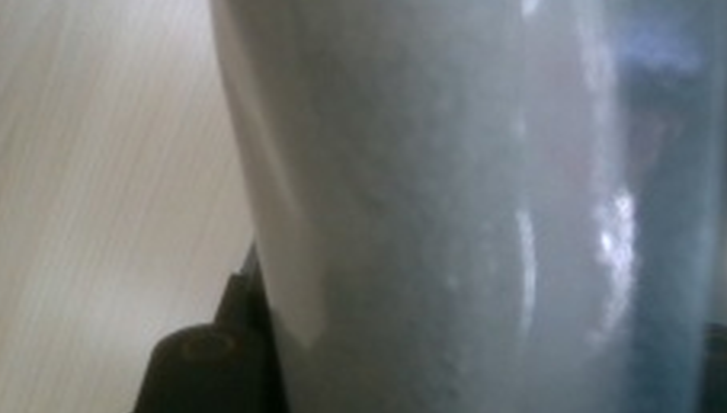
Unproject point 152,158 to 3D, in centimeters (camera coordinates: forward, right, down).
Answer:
(36.5, -11.1, -2.5)

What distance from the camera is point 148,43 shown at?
31.5 cm

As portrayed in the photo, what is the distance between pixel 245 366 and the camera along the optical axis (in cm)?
7.2

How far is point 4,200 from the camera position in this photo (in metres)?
0.263

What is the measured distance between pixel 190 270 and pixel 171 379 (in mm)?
435

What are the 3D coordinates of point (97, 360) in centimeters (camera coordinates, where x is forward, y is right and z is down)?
(40.8, -15.6, 9.0)

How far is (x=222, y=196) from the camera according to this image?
1.611 feet

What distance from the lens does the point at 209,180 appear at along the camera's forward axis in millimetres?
456

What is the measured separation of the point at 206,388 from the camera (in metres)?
0.069

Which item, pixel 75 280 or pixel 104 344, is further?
pixel 104 344

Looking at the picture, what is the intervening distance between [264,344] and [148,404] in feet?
0.049

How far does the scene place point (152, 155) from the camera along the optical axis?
0.363 meters

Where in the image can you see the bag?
[481,174]

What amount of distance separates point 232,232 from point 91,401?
16.8 cm

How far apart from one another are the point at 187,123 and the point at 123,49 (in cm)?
9.5

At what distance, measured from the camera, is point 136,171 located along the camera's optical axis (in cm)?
35.5
